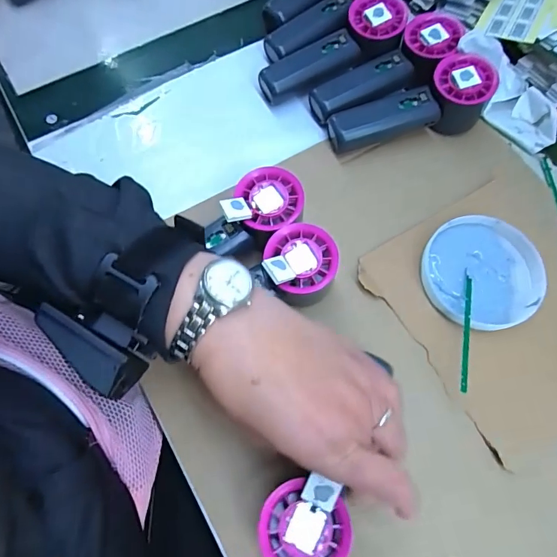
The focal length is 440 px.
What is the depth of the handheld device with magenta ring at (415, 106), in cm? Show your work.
Edges: (337, 154), (498, 73)
True span: about 17.2 cm
Span in the image = sqrt((498 - 337)^2 + (154 - 73)^2) = 180 px
Depth = focal length * true span / span in the image = 440 * 17.2 / 180 = 42.0 cm
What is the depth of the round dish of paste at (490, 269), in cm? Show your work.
Edges: (420, 273), (546, 273)
True span: about 11.0 cm
Span in the image = 546 - 420 = 126 px
Depth = focal length * true span / span in the image = 440 * 11.0 / 126 = 38.4 cm
